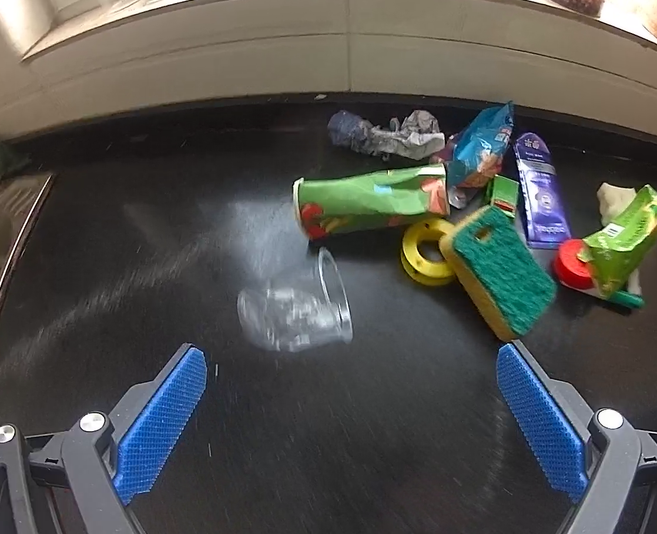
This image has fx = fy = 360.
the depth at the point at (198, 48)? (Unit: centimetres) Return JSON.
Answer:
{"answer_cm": 32.3}
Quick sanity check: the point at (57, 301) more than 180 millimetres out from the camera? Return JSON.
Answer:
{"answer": true}
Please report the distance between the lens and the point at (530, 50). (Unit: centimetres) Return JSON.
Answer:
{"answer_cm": 28.2}
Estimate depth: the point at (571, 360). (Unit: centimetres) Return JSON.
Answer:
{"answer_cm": 25.5}
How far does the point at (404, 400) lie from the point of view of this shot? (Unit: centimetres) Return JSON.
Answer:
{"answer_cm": 25.8}
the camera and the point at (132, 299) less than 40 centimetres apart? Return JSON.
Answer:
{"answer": true}
